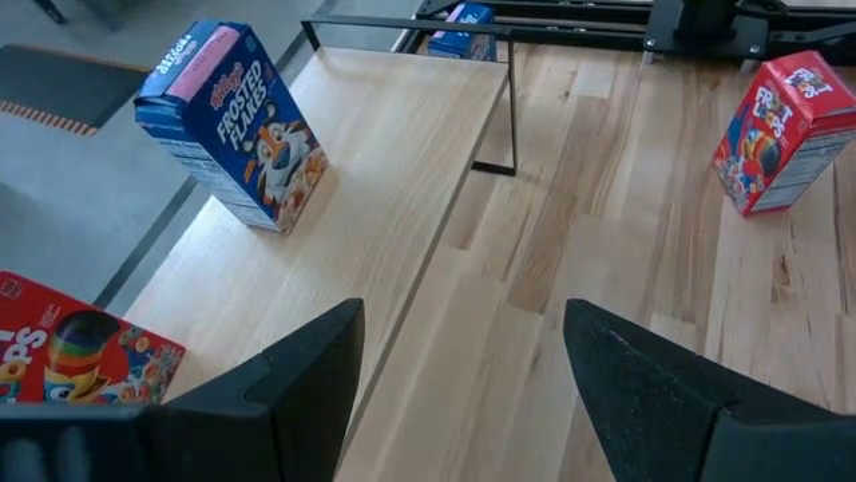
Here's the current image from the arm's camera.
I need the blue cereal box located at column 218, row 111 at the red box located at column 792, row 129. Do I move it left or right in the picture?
right
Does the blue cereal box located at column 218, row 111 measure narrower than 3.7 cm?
no
